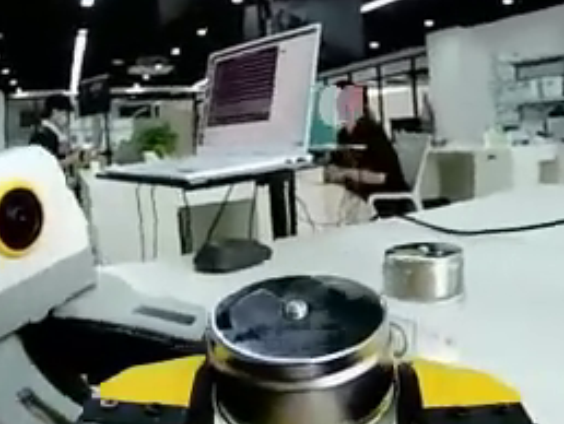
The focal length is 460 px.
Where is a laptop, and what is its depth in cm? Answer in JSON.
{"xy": [254, 123], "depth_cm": 89.2}
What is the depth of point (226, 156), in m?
0.90
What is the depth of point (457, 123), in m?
5.58
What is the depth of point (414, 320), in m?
0.22
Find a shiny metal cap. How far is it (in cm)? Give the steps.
Position in the image: (420, 269)
Edges: (383, 271), (462, 271)
Size in pixels = 462 - 383 = 79 px
Actual size ~ 4.1 cm
Distance from the camera = focal length * actual size / size in pixels = 460 * 4.1 / 79 = 23.9 cm
